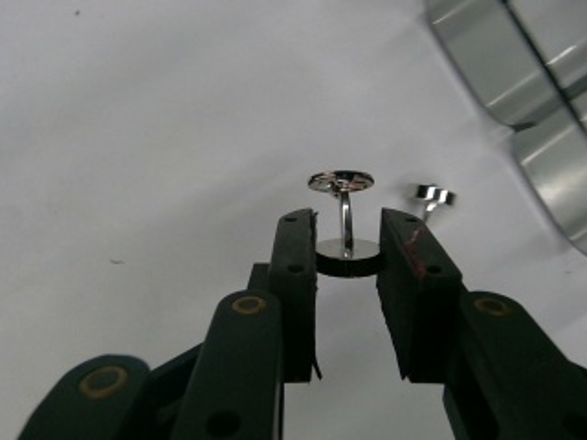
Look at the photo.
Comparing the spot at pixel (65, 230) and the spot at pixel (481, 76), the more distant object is the spot at pixel (65, 230).
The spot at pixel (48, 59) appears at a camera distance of 15.3 cm.
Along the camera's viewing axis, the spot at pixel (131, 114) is 15.4 cm out.
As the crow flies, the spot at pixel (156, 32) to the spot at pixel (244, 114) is 4.5 cm.
